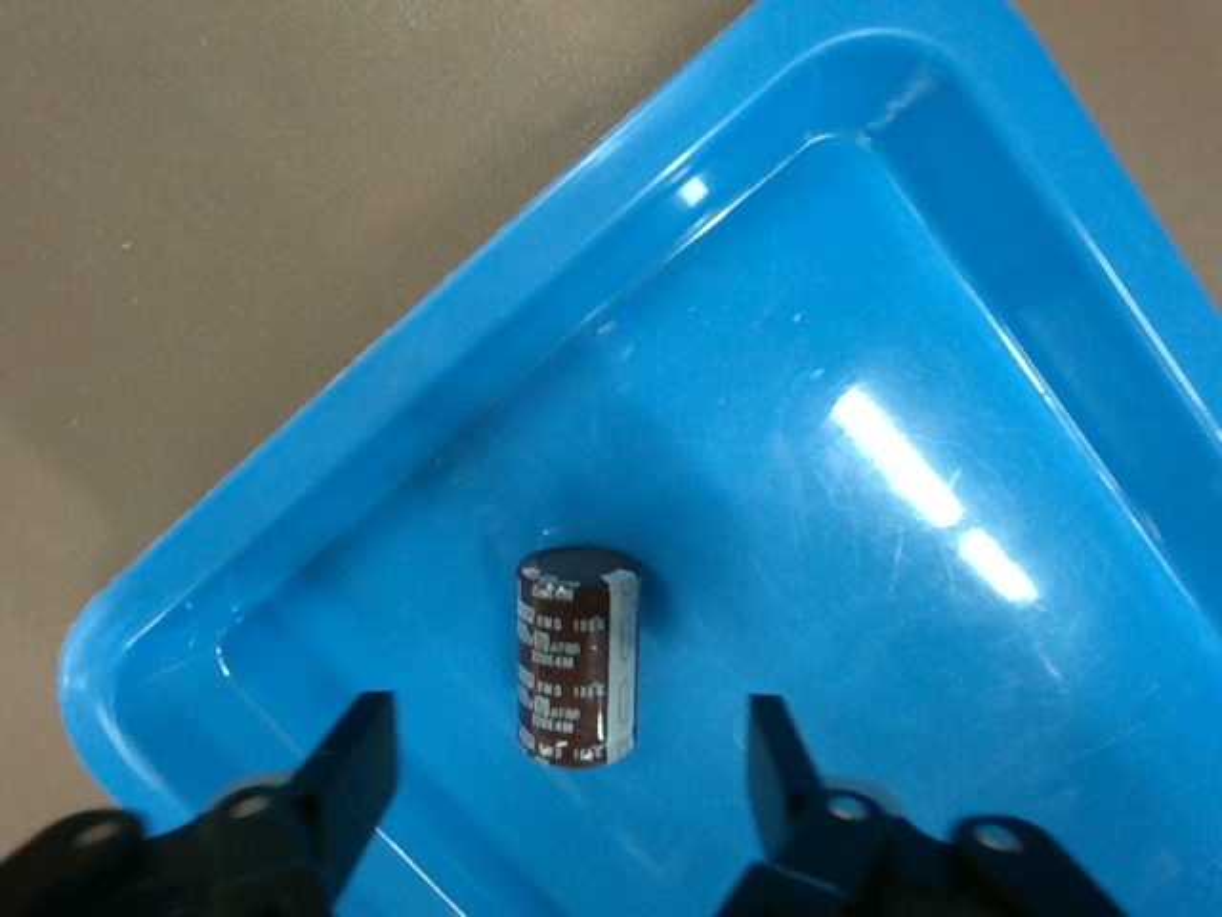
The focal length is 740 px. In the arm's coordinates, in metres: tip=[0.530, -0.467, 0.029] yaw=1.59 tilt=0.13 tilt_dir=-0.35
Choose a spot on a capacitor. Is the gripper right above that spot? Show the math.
Capacitor: at (575, 656)
Where the gripper would land: (571, 744)
Gap right in the picture ≈ 0.001 m
Gap up in the picture ≈ 0.021 m
Picture right, in the arm's axes = (cos(yaw), sin(yaw)) = (cos(1.59), sin(1.59)) = (-0.019, 1.000)
Picture up, in the arm's axes = (-sin(yaw), cos(yaw)) = (-1.000, -0.019)
Move = gap right × picture right + gap up × picture up = 0.001 × (-0.019, 1.000) + 0.021 × (-1.000, -0.019) = (-0.021, 0.001) m
Target = tip + move = (0.530, -0.467) + (-0.021, 0.001) = (0.509, -0.466) m
Length of the move = √((-0.021)² + 0.001²) = 0.021 m
Lined up (within 0.02 m)? 0.021 ≥ 0.02, so no
